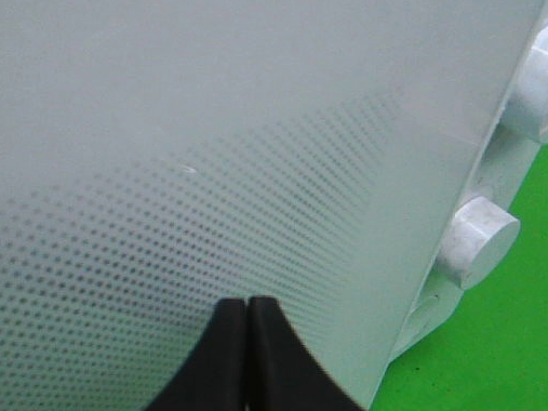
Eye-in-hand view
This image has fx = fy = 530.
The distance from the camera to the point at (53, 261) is 10.3 centimeters.
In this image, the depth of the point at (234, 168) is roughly 12.2 centimeters.
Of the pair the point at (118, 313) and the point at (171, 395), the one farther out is the point at (118, 313).
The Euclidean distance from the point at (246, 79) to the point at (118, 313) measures 5.9 centimeters.
